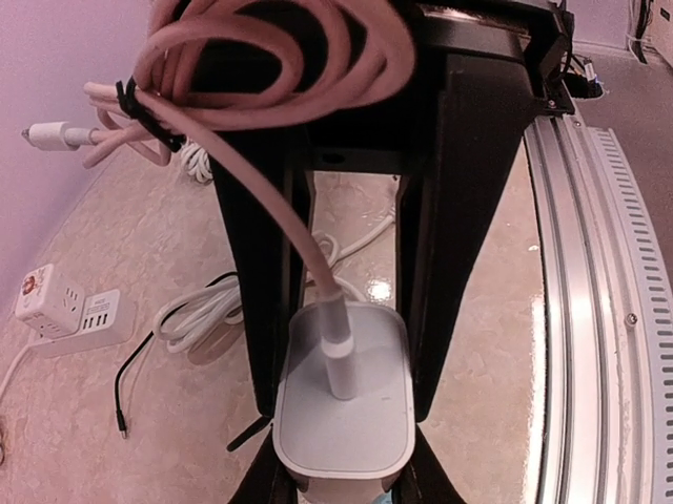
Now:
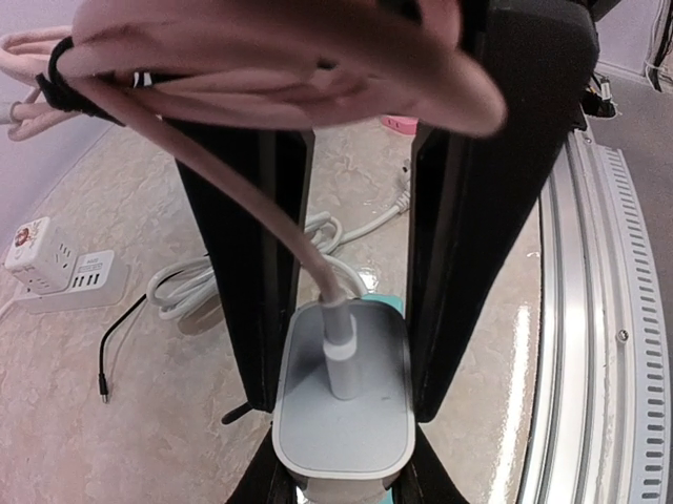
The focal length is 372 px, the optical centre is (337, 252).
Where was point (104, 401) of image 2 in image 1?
[124, 437]
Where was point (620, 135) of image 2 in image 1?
[610, 114]
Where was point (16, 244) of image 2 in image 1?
[23, 292]
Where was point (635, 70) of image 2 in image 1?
[617, 45]
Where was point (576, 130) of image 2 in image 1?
[565, 115]
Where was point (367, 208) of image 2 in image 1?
[362, 221]
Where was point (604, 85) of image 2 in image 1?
[587, 66]
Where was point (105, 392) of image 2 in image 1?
[124, 427]
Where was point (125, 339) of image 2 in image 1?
[139, 375]
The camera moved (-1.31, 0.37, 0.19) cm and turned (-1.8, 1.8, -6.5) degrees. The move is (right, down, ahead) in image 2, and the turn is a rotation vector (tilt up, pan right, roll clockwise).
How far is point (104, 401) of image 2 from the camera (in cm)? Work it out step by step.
Same point in image 1: (124, 437)
Lens distortion: too large to triangulate
Estimated depth ≈ 26.5 cm
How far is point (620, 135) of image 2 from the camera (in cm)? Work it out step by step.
Same point in image 1: (610, 114)
Lens distortion: too large to triangulate
Estimated depth ≈ 39.8 cm
